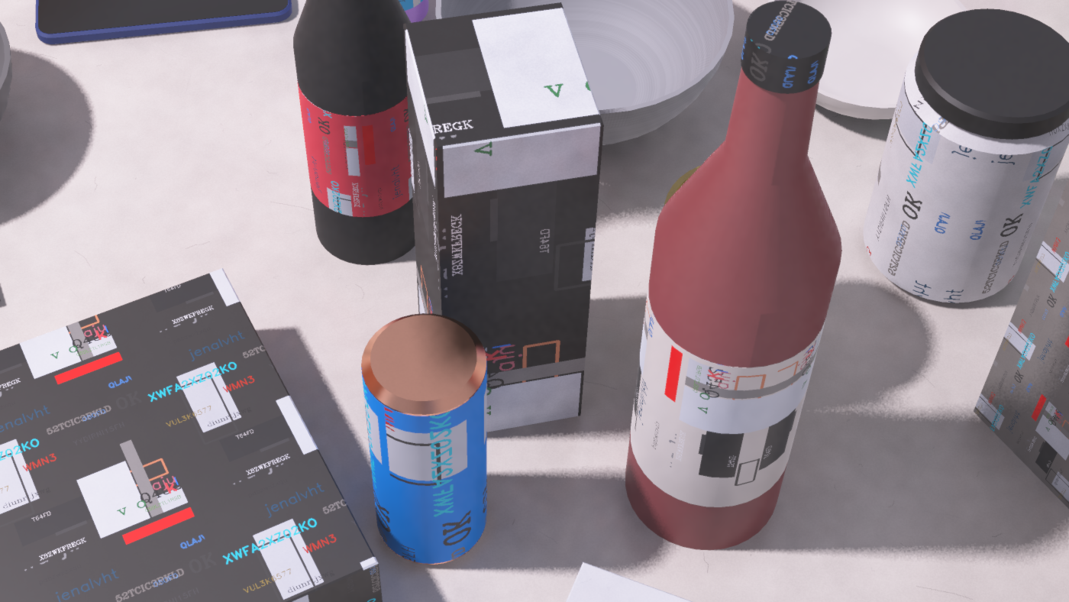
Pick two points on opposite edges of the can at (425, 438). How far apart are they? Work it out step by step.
Physical size ≈ 5.1 cm
Endpoints: (368, 438), (486, 438)
Size in the image = 486 - 368 = 118 px
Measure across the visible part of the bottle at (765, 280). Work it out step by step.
Physical size ≈ 7.4 cm
Endpoints: (653, 251), (830, 297)
Size in the image = sqrt((830 - 653)^2 + (297 - 251)^2) = 183 px
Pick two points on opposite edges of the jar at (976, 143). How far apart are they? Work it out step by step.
Physical size ≈ 15.6 cm
Endpoints: (934, 299), (1013, 11)
Size in the image = sqrt((1013 - 934)^2 + (299 - 11)^2) = 299 px
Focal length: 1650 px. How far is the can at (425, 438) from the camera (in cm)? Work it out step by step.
Distance = focal length * physical size / size in the image = 1650 * 5.1 / 118 = 71.3 cm
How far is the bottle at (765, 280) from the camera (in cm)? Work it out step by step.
Distance = focal length * physical size / size in the image = 1650 * 7.4 / 183 = 66.7 cm
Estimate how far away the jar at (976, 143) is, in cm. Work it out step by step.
Distance = focal length * physical size / size in the image = 1650 * 15.6 / 299 = 86.1 cm
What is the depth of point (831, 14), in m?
1.018
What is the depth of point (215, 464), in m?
0.756
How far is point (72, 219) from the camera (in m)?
0.915
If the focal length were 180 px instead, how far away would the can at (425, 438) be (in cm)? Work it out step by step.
Distance = focal length * physical size / size in the image = 180 * 5.1 / 118 = 7.8 cm
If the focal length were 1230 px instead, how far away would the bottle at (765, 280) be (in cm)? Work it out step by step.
Distance = focal length * physical size / size in the image = 1230 * 7.4 / 183 = 49.7 cm
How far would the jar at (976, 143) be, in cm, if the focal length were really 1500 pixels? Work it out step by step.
Distance = focal length * physical size / size in the image = 1500 * 15.6 / 299 = 78.3 cm
